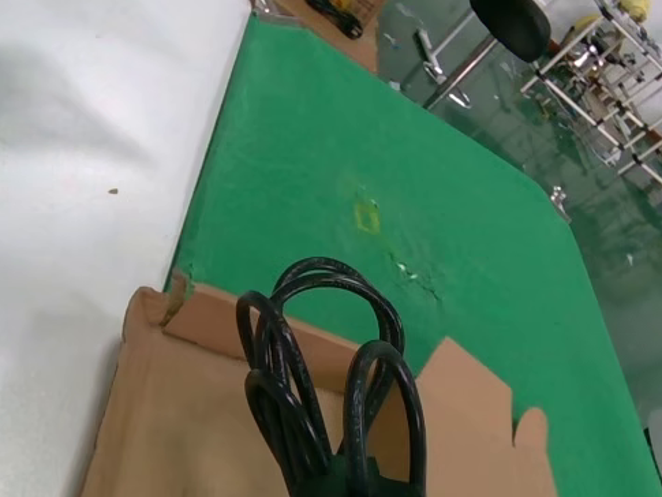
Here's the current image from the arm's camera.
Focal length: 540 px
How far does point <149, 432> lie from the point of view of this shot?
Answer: Roughly 30.3 cm.
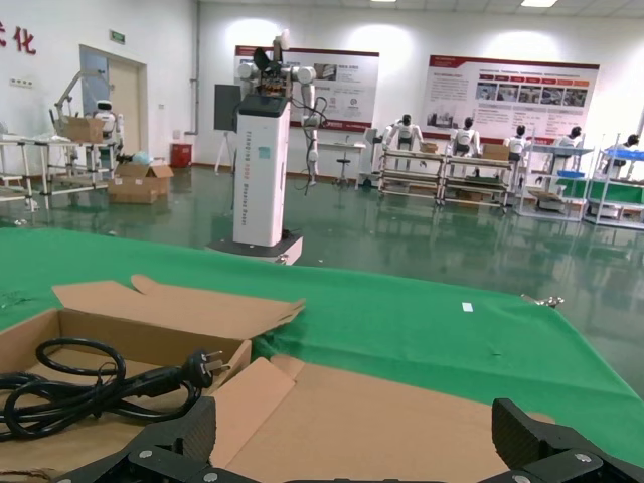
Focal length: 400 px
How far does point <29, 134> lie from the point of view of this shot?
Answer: Roughly 465.6 cm.
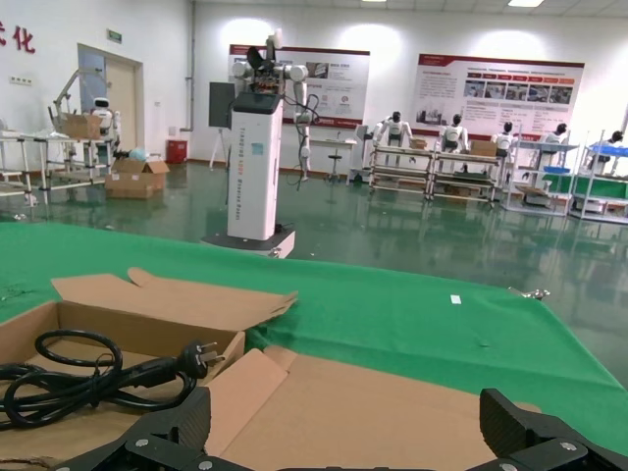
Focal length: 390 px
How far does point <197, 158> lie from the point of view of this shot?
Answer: Roughly 713.6 cm.
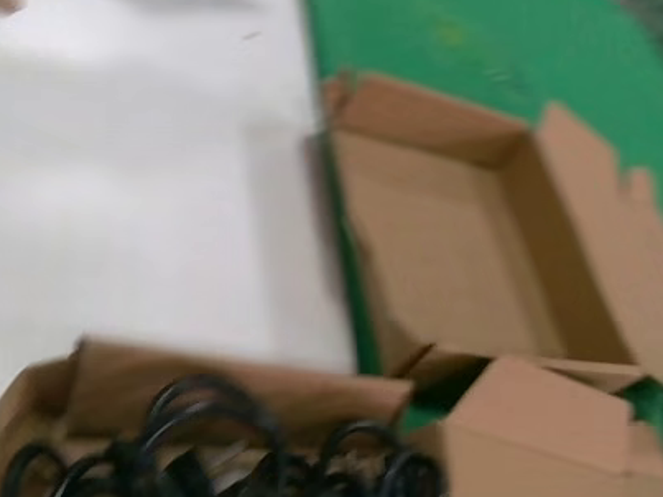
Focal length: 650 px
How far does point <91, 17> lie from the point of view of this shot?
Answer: Roughly 51.0 cm.
